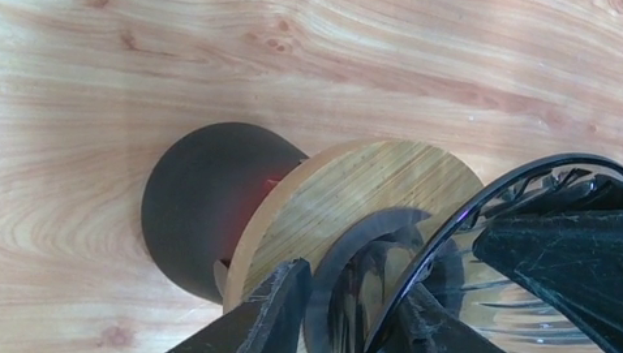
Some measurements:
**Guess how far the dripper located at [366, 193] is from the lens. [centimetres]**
about 16.5 centimetres

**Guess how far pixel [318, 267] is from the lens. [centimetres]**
about 16.6 centimetres

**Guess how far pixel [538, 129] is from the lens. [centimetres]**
about 40.4 centimetres

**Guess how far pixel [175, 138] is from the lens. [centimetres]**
about 27.8 centimetres

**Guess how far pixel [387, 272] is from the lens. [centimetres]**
about 14.6 centimetres

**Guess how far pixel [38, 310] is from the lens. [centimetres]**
about 25.9 centimetres

